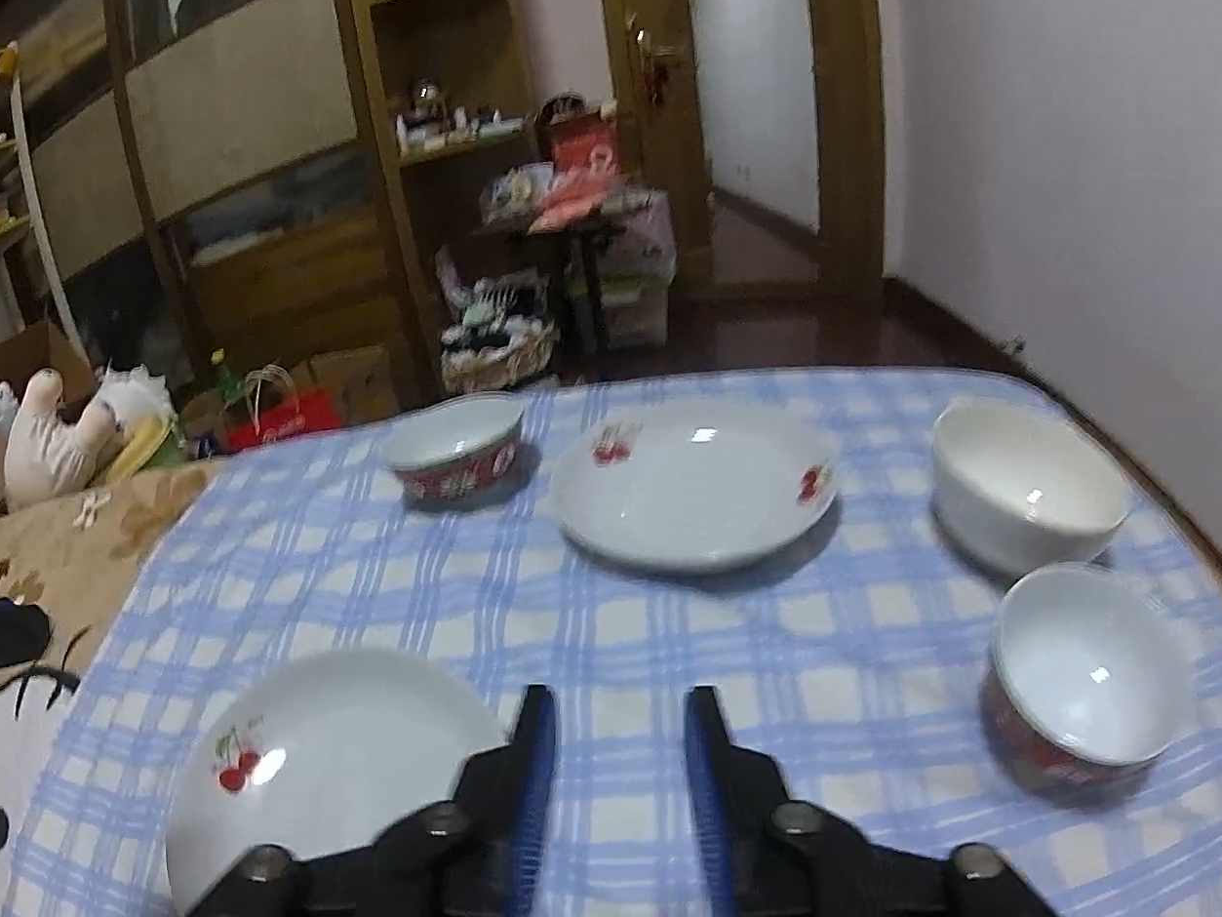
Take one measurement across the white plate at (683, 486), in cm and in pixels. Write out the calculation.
Actual size ≈ 18.5 cm
Opposite edges: (551, 486), (836, 486)
Size in pixels = 836 - 551 = 285 px
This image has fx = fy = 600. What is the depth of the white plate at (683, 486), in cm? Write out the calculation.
Distance from the camera = focal length · actual size / size in pixels = 600 · 18.5 / 285 = 38.9 cm
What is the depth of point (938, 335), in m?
1.702
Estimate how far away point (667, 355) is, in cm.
168.4
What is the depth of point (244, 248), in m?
1.237
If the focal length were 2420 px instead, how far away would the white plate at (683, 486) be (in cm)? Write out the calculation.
Distance from the camera = focal length · actual size / size in pixels = 2420 · 18.5 / 285 = 157.1 cm
